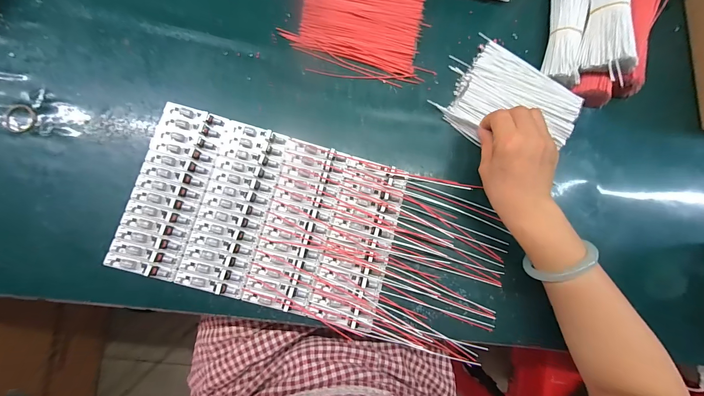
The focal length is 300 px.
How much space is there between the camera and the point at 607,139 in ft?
1.304

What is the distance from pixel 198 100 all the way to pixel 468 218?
35.6 cm

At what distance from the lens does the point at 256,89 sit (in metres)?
0.358

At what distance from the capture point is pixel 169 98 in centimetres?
35.0

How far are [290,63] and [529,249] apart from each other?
0.353 m

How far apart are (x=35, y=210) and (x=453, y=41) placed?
1.775ft

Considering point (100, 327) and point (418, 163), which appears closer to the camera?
point (418, 163)

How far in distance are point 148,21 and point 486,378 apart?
95.7 centimetres

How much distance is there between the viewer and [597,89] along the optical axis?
1.216 feet

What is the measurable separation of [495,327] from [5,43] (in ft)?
2.104

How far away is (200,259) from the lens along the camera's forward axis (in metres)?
0.331

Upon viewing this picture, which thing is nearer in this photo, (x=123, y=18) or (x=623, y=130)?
(x=123, y=18)

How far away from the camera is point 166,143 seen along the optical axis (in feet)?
1.124

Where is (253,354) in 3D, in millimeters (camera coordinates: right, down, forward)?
(-127, 204, 383)

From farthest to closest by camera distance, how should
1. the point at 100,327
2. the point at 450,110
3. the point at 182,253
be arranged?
the point at 100,327, the point at 450,110, the point at 182,253

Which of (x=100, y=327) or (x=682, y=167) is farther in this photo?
(x=100, y=327)

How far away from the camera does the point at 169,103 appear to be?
34.7 cm

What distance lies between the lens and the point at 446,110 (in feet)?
1.239

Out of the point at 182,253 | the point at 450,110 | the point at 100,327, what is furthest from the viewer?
the point at 100,327

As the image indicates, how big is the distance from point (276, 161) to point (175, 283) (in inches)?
6.88

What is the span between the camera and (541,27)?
1.333 ft

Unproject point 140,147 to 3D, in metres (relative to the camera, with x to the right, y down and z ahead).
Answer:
(-0.245, -0.058, 0.341)

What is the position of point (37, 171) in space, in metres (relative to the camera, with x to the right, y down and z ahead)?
(-0.350, -0.030, 0.329)
